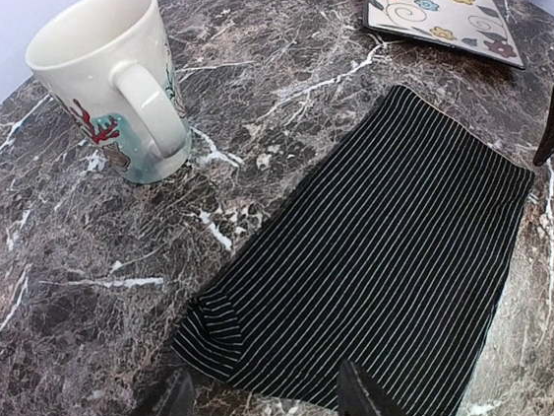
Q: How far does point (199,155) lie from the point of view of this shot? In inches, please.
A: About 11.0 in.
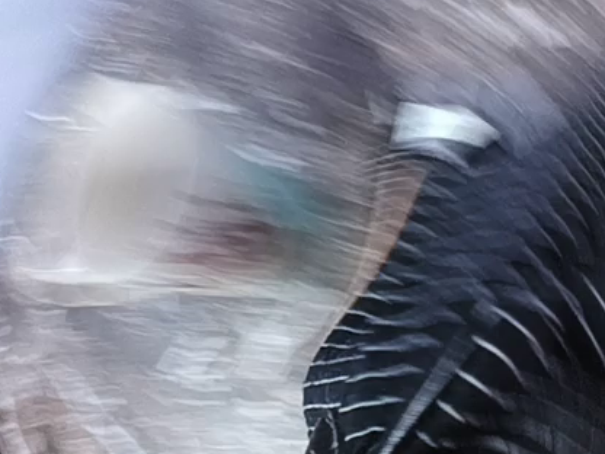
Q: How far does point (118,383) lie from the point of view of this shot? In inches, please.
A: About 16.7 in.
